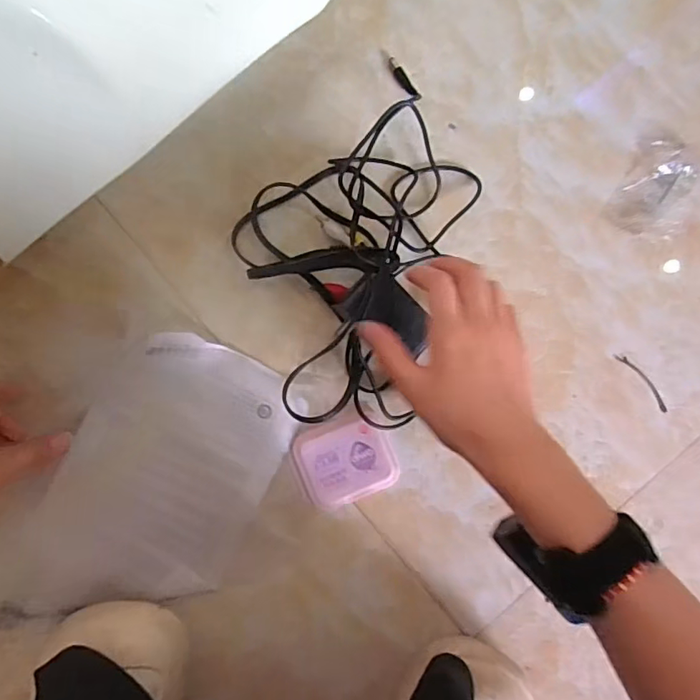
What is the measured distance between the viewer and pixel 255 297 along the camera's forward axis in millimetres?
421

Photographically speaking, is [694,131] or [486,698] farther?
[694,131]

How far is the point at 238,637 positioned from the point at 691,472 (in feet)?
1.268

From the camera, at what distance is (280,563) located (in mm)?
417

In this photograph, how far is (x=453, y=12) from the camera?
17.20 inches

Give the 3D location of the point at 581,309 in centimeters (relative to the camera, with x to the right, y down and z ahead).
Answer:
(18.9, -3.3, 43.2)

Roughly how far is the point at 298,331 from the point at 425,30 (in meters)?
0.267

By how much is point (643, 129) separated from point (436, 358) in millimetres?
293

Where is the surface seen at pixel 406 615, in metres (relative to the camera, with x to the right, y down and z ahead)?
(0.045, 0.210, 0.420)

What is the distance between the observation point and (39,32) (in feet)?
0.808

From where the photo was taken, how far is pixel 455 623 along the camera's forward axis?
16.62 inches

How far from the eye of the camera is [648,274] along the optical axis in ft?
1.422

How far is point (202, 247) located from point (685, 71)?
0.421 meters

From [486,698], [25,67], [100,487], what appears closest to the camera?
[25,67]

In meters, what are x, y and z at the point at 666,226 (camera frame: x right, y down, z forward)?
(0.256, -0.100, 0.430)

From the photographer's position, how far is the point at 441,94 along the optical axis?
17.02 inches

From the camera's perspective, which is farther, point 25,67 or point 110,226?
point 110,226

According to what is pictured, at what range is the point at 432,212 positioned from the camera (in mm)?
429

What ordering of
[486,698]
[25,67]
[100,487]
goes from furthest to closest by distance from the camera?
[100,487]
[486,698]
[25,67]

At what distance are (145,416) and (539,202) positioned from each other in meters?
0.357

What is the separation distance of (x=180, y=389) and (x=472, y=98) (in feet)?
1.091

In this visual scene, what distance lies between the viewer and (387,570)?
421mm
